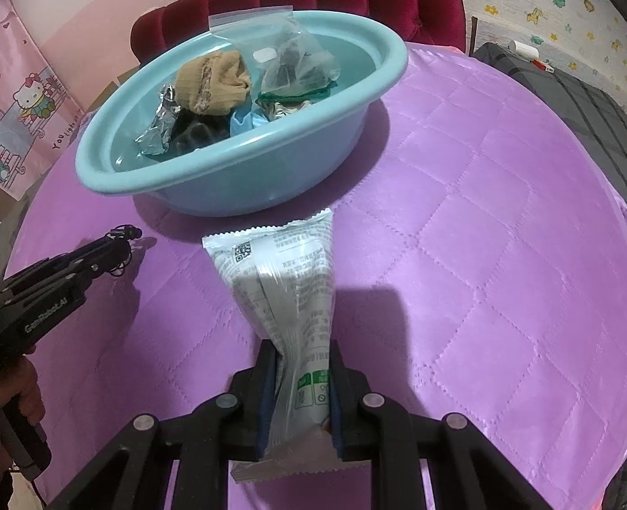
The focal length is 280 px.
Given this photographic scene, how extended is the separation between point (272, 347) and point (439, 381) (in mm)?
102

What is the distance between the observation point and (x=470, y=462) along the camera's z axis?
4.6cm

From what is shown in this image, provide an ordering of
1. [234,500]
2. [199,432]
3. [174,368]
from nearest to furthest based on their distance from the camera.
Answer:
[199,432] < [234,500] < [174,368]

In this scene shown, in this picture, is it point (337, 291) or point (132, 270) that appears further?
point (132, 270)

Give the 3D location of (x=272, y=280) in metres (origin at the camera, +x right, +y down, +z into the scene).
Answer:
(-0.019, 0.011, 0.124)

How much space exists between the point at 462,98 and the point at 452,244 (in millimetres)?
199

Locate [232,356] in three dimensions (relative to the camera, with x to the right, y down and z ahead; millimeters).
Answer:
(-52, 64, 163)

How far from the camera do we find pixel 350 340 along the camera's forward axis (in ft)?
0.52

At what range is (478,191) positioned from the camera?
18.8 centimetres

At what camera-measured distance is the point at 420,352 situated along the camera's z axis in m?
0.15

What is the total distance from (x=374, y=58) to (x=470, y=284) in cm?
18.1

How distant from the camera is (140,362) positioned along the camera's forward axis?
0.545 ft

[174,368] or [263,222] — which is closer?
[174,368]

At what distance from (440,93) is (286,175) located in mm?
229

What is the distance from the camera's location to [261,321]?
0.384 ft

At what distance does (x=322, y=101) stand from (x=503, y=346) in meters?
0.17

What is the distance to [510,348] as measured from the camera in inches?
5.29

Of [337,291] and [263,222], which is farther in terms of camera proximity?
[263,222]

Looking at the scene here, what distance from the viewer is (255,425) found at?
2.66 inches

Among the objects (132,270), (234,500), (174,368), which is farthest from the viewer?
(132,270)

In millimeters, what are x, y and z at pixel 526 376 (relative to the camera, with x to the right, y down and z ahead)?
(138, 73, 123)

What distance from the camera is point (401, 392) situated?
13.8 centimetres

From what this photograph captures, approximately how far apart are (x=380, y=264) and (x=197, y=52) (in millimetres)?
303
